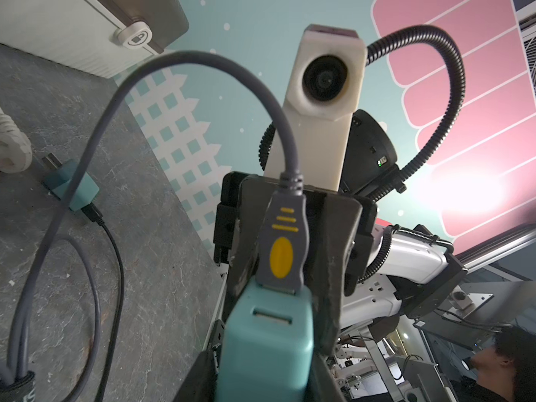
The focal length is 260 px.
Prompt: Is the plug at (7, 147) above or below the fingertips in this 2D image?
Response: above

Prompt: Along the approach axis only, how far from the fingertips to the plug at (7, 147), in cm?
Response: 18

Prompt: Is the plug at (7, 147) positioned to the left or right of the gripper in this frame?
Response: left

